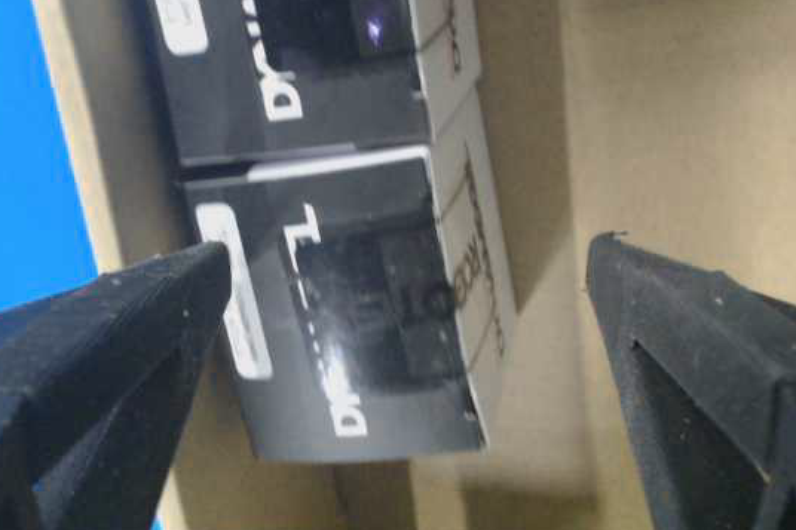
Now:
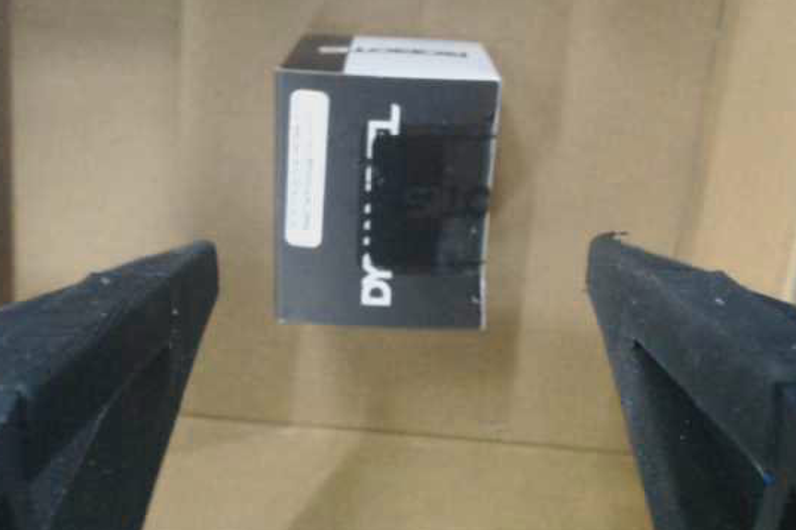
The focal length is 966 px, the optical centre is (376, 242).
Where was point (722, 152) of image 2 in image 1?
out of view
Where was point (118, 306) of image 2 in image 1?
on the gripper
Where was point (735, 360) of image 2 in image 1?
on the gripper
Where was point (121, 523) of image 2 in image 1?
on the gripper
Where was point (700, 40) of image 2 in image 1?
out of view
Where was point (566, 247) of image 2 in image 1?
out of view
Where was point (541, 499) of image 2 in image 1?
out of view
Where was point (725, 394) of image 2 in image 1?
on the gripper
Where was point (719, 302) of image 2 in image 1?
on the gripper
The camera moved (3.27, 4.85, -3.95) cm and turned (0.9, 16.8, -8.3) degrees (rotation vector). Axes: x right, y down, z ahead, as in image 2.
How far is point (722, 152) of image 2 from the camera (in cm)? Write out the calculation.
Same point in image 1: out of view, so can't triangulate
Estimated depth ~ 23.6 cm
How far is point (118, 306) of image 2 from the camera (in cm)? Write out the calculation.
Same point in image 1: it moves with the camera, so can't triangulate
Estimated depth ~ 11.6 cm
